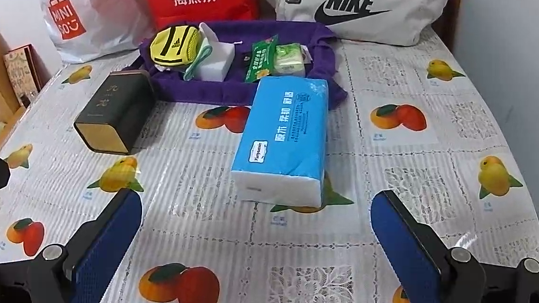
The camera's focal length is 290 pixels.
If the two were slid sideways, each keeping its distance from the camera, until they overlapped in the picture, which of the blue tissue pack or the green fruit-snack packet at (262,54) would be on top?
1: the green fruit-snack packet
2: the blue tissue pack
2
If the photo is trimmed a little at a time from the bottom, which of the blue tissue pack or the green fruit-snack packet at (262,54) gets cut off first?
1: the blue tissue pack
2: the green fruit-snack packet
1
